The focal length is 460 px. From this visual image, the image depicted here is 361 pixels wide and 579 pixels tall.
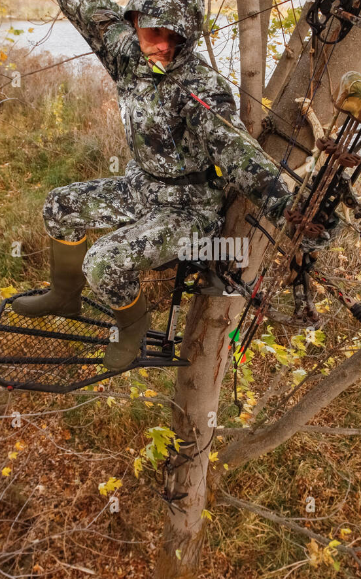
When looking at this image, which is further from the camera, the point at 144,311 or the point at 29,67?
the point at 29,67

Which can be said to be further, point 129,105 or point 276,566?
point 276,566

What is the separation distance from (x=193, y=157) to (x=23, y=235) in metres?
5.56

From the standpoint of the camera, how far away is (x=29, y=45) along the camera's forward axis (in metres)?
11.3

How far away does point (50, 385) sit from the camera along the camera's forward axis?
2116 millimetres

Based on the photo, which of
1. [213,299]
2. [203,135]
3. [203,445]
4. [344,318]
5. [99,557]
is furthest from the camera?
[99,557]

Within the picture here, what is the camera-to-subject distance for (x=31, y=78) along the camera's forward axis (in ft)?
34.1

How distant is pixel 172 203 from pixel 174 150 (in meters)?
0.23

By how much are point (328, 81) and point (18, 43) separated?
43.0ft

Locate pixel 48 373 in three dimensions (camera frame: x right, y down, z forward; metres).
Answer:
(-0.69, 0.44, 2.50)

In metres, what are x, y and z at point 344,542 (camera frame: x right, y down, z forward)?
(1.65, 2.52, 4.59)

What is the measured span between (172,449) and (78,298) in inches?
60.1

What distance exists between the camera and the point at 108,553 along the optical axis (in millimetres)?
4748

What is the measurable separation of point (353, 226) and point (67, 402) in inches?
191

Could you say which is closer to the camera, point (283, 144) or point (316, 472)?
point (283, 144)

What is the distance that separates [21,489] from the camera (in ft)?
16.9

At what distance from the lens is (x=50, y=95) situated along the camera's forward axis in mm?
9844

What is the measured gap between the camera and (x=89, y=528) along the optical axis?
4813 millimetres

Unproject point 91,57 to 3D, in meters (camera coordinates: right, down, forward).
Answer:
(-2.19, -5.77, 11.65)

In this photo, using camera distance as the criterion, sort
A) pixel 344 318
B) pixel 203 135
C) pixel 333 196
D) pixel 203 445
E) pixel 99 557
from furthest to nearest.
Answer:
pixel 99 557, pixel 344 318, pixel 203 445, pixel 203 135, pixel 333 196

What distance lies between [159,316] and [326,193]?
4557 mm

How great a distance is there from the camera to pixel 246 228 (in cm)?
213

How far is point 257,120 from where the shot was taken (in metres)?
2.15
